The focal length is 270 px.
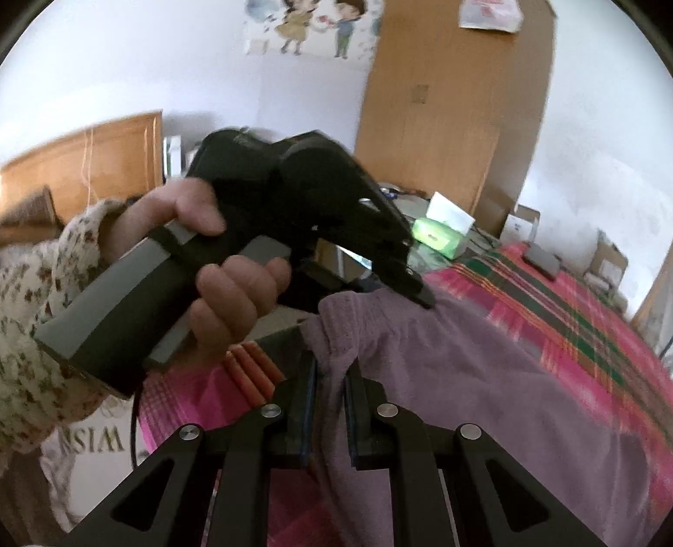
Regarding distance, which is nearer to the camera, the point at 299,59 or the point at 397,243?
the point at 397,243

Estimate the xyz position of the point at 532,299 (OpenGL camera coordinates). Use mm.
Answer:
(269, -31, -295)

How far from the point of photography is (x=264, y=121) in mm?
1123

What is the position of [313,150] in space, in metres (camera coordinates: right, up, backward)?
(-0.010, 0.056, -0.112)

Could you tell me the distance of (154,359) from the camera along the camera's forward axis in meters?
0.074

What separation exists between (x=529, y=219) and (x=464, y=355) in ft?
4.558

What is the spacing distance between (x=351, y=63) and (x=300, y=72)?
30.8cm

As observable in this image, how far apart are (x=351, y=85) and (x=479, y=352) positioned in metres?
1.520

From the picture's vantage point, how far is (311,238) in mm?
150

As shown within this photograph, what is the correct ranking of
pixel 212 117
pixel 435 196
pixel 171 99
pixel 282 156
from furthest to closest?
1. pixel 212 117
2. pixel 171 99
3. pixel 435 196
4. pixel 282 156

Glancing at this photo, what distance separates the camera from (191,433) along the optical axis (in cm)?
6.0

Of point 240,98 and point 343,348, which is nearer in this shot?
point 343,348

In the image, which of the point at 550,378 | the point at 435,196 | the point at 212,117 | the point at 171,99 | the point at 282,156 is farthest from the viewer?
the point at 212,117

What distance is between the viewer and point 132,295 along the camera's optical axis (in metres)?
0.071

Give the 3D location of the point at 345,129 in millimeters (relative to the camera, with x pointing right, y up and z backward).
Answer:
(53, 823, -1378)

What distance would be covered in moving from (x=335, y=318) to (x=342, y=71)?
1.511m

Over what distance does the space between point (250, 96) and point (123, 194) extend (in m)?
0.709

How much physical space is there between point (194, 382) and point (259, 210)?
114 millimetres

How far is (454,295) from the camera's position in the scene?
0.267 m

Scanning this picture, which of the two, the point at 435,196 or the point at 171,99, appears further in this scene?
the point at 171,99

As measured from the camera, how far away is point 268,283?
112 mm

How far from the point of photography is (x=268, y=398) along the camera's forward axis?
0.147 m

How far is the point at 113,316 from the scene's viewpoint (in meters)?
0.063
